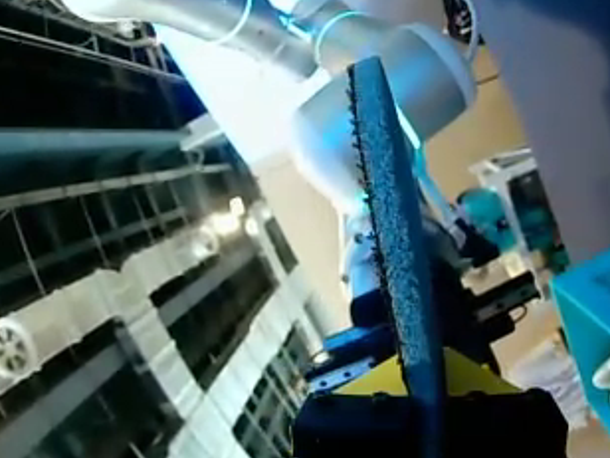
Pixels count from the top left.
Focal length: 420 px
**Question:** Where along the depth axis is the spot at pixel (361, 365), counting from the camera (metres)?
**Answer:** 0.21

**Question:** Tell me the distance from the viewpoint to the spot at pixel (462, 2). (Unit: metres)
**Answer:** 1.39

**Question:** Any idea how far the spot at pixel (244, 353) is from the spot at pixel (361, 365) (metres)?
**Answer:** 6.07

